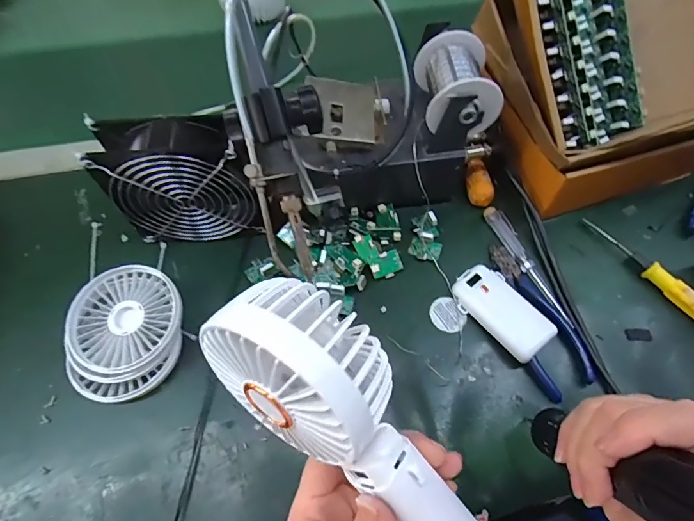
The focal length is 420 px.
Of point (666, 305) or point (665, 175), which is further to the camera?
point (665, 175)

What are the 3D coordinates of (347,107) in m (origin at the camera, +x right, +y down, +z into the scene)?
(0.002, -0.139, 0.384)

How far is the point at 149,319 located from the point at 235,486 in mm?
152

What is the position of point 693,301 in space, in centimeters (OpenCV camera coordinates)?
(32.3, 3.8, 36.5)

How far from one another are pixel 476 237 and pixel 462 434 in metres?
0.188

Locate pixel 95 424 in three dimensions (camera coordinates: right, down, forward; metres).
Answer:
(-0.200, 0.131, 0.358)

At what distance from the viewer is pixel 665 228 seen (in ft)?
1.366

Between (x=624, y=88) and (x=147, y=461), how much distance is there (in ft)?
1.655

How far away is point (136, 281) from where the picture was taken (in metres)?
0.383

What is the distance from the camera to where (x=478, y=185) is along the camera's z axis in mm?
425

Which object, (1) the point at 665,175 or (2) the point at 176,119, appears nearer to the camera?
(2) the point at 176,119

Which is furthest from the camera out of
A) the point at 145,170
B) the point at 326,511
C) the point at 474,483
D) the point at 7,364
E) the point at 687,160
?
the point at 687,160

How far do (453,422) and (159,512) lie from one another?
0.763 ft

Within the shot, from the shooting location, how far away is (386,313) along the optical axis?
1.278 feet

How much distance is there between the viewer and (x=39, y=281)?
0.429 metres

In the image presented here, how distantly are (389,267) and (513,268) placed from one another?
0.393 feet

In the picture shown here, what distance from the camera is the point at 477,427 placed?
1.124 feet

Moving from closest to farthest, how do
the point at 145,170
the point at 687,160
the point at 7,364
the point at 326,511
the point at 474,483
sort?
the point at 326,511, the point at 474,483, the point at 145,170, the point at 7,364, the point at 687,160

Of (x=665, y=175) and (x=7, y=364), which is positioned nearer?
(x=7, y=364)

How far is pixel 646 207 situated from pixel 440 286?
243 mm

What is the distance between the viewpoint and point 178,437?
0.353 metres

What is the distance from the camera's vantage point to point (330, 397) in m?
0.161

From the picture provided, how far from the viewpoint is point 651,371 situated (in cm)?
35.5
